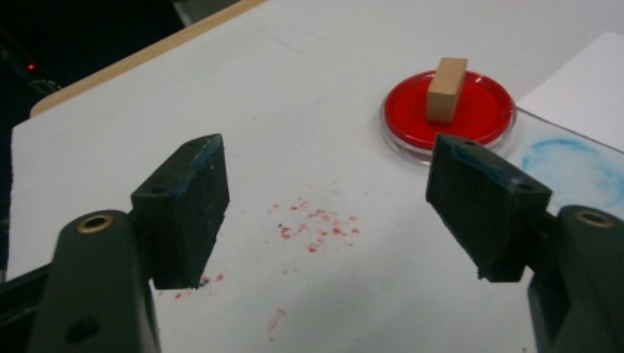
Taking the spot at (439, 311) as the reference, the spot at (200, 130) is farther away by 12.4 cm.
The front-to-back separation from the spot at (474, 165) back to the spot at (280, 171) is 12.6 cm.
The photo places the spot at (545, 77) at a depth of 21.6 cm.
